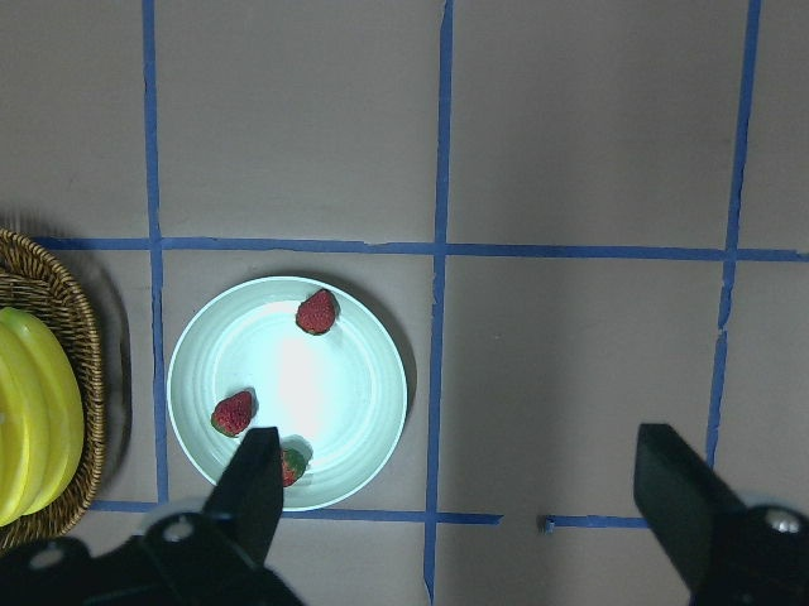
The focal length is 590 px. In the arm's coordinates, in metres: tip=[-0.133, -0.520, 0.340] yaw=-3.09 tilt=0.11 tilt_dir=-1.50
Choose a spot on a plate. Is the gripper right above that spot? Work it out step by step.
Plate: at (333, 388)
Spot straight below the gripper: (438, 306)
Offset right in the picture ≈ -0.091 m
Offset up in the picture ≈ -0.068 m
Picture right, in the arm's axes = (cos(yaw), sin(yaw)) = (cos(-3.09), sin(-3.09)) = (-0.999, -0.052)
Picture up, in the arm's axes = (-sin(yaw), cos(yaw)) = (0.052, -0.999)
Move = offset right × picture right + offset up × picture up = -0.091 × (-0.999, -0.052) + (-0.068) × (0.052, -0.999) = (0.087, 0.073) m
New position = tip + move = (-0.133, -0.520) + (0.087, 0.073) = (-0.046, -0.447) m
Length of the move = √(0.087² + 0.073²) = 0.114 m
Lined up (within 0.02 m)? 0.114 ≥ 0.02, so no
